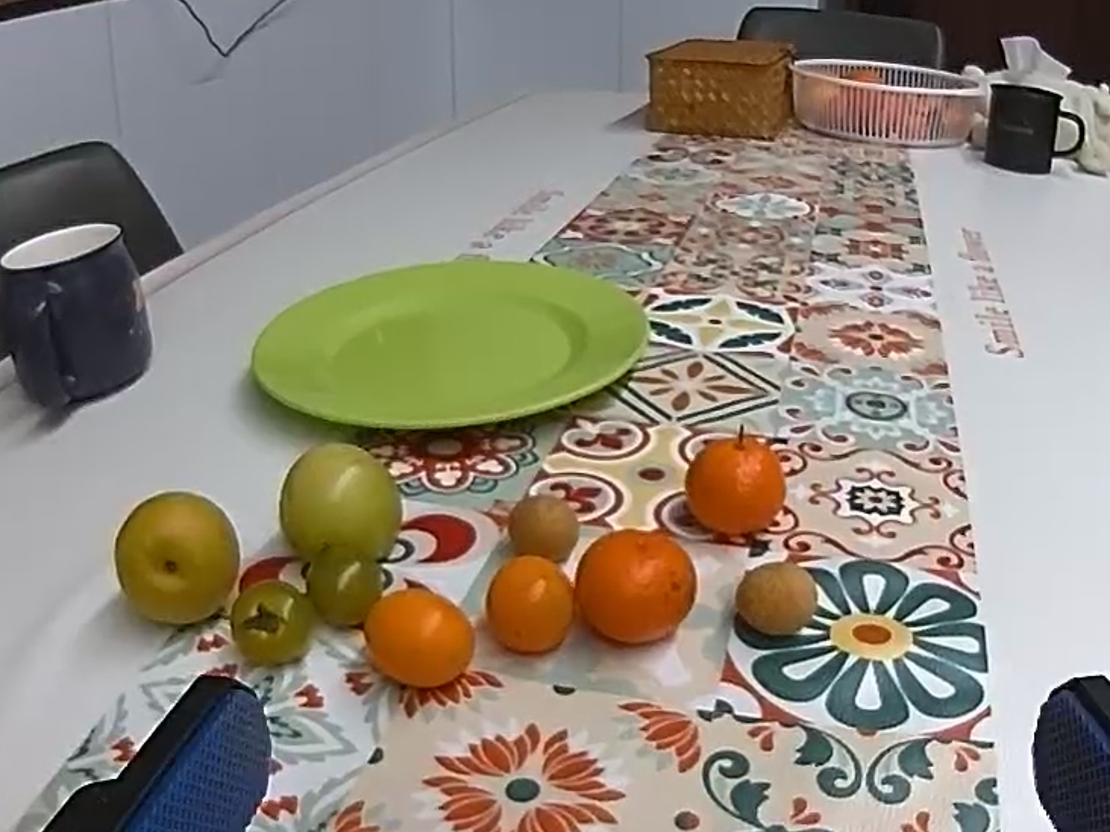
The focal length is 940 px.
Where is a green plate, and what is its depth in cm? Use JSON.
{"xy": [464, 341], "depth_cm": 52.7}
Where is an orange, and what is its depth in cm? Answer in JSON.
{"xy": [633, 575], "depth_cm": 30.3}
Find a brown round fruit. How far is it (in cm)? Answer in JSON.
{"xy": [775, 594], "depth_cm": 31.2}
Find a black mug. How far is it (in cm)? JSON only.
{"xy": [1028, 115], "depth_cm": 97.5}
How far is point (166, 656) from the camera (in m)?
0.30
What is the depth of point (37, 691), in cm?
27.3
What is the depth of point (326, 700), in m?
0.29
